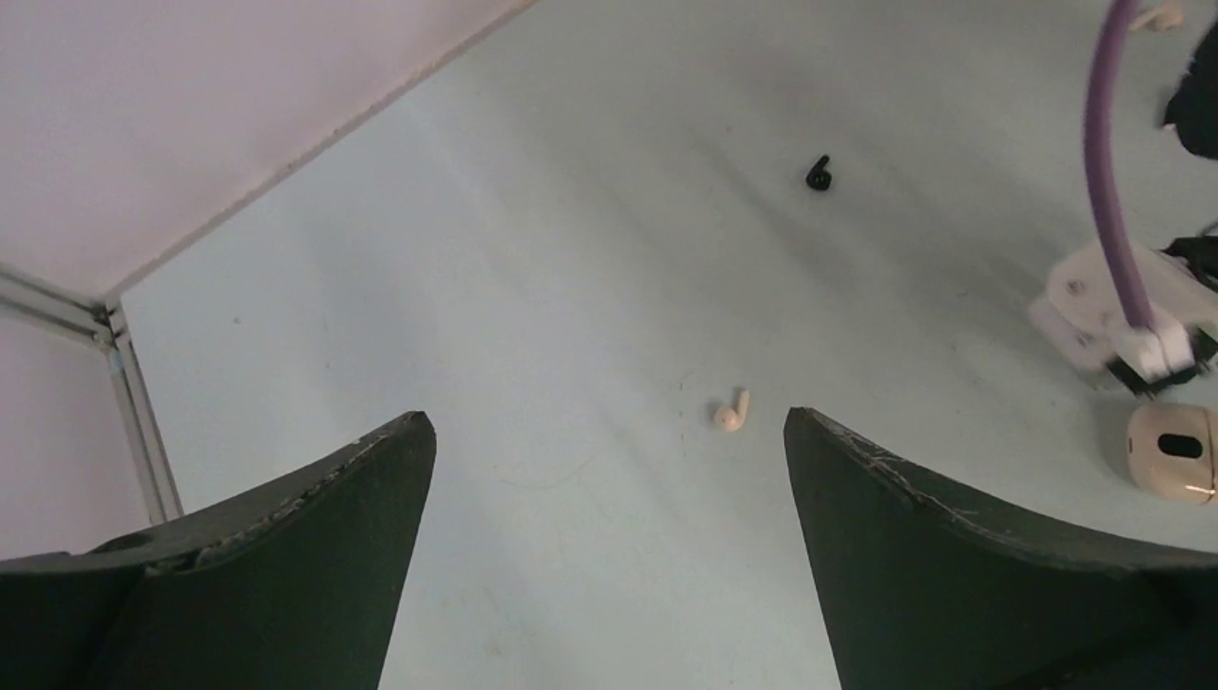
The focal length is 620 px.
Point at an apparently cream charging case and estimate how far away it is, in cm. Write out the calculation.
Position in the image: (1174, 430)
Endpoints: (1172, 404), (1172, 499)
Size in the image = 499 − 404 = 95 px
Actual size ≈ 5.2 cm
Depth = focal length × actual size / size in the image = 620 × 5.2 / 95 = 33.9 cm
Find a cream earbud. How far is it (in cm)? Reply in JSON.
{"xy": [728, 417], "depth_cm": 40.0}
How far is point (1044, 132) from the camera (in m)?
0.430
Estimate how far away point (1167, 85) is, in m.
0.422
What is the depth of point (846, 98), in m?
0.475
